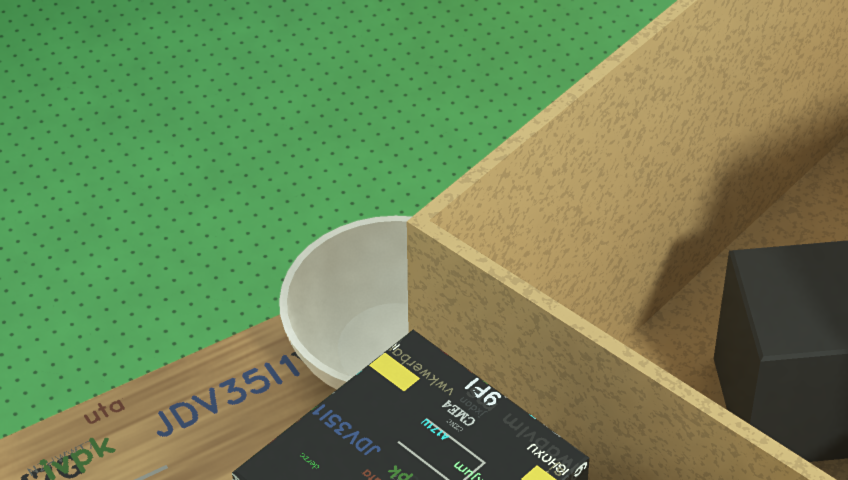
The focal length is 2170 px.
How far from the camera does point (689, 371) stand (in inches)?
34.56

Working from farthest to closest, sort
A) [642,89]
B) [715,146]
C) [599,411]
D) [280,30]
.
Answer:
1. [280,30]
2. [715,146]
3. [642,89]
4. [599,411]

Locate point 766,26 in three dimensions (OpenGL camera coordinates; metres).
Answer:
(0.133, 0.083, -0.840)

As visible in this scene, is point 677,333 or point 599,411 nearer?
point 599,411

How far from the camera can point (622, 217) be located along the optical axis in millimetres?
824

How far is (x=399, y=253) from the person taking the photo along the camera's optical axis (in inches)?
35.48

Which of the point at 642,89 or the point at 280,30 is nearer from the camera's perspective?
the point at 642,89

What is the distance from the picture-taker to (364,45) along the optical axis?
6.889 ft

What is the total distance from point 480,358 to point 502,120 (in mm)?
1315

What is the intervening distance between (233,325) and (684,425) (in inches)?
47.98

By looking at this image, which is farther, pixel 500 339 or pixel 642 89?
pixel 642 89

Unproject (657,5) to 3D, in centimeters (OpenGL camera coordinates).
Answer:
(23.0, 23.1, -213.8)

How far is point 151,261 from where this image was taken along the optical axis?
6.258ft

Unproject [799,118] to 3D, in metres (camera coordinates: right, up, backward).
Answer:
(0.158, 0.051, -0.915)

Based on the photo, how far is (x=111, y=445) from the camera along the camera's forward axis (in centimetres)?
85.7

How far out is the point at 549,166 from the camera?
2.474 ft

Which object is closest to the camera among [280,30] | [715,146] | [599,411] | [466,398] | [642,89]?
[466,398]

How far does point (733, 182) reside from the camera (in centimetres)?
89.4

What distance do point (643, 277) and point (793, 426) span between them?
0.09 meters

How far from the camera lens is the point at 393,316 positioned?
2.944ft

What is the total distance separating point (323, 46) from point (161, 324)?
0.38 meters

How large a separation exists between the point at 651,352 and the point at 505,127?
114.6 cm

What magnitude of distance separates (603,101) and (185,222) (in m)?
1.21
